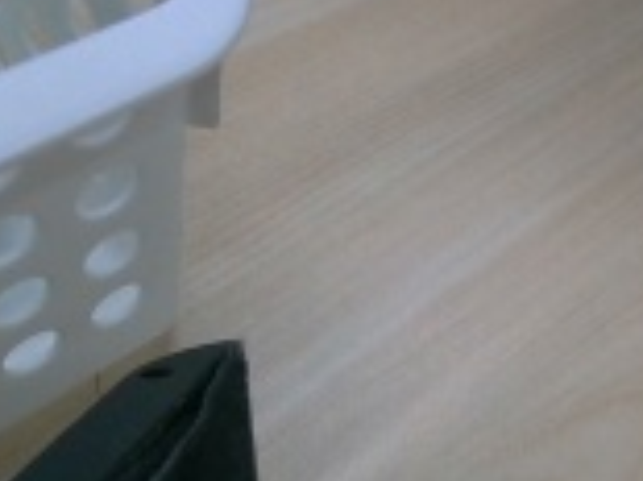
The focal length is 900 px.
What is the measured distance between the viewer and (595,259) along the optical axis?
0.20m

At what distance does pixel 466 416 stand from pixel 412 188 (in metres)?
0.06

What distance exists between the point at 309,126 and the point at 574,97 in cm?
7.4

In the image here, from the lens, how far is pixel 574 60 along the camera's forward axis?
0.814ft

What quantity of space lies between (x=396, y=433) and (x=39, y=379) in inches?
2.45

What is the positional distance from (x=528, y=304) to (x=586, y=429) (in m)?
0.03

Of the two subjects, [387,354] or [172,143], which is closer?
[172,143]

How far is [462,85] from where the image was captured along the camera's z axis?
0.23 m

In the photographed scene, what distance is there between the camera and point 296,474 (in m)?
0.17

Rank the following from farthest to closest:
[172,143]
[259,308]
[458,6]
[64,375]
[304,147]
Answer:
[458,6]
[304,147]
[259,308]
[64,375]
[172,143]

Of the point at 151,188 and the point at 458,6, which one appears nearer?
the point at 151,188

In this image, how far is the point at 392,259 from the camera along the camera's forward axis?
7.77 inches

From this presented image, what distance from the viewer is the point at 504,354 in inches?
7.29

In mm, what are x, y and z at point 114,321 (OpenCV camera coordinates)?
(-34, 14, 160)

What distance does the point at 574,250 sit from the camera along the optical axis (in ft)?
0.67

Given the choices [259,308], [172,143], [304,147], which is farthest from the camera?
[304,147]

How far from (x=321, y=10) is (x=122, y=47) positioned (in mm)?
146

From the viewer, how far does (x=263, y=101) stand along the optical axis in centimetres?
22.1

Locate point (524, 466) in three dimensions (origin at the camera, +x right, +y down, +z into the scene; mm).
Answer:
(39, 44, 170)

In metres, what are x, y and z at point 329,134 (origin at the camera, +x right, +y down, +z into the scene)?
(0.003, -0.024, 0.217)

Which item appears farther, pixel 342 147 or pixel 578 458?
pixel 342 147

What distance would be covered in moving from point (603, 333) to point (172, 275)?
0.304ft

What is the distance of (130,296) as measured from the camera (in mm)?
159
